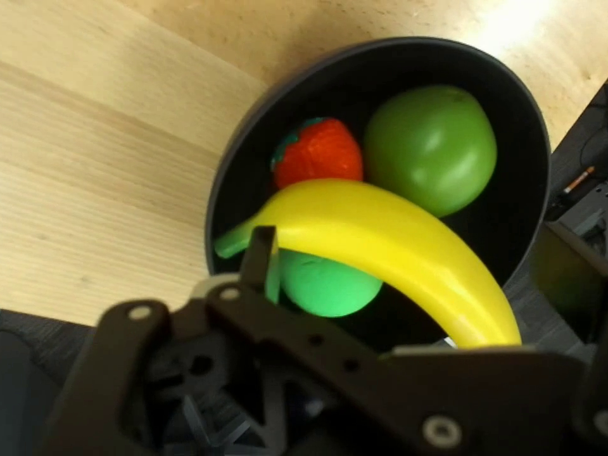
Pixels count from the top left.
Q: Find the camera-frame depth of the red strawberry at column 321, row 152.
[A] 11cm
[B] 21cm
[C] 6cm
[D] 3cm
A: B
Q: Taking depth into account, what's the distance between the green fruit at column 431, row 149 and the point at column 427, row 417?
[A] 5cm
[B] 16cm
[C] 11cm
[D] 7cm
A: B
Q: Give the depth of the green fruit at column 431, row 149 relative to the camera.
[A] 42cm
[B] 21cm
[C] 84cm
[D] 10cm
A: B
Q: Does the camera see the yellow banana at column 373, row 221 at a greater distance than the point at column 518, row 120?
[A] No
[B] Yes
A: A
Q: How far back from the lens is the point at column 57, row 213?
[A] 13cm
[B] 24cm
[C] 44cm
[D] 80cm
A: B
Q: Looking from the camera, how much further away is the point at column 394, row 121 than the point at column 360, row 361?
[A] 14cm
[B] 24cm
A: A
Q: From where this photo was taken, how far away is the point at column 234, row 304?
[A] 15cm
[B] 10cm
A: B
